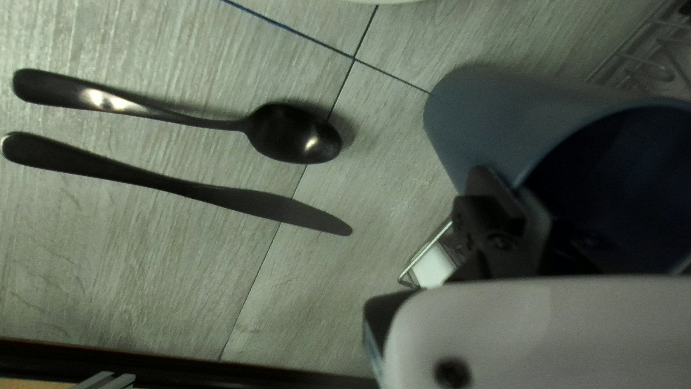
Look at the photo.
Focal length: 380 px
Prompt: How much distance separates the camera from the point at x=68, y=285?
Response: 30 centimeters

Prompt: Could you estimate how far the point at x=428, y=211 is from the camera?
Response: 33 centimeters

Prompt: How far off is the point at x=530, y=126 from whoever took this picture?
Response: 15 centimeters

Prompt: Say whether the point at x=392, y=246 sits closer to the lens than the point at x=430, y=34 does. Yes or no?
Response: no

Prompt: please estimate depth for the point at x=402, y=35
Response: 25 centimeters

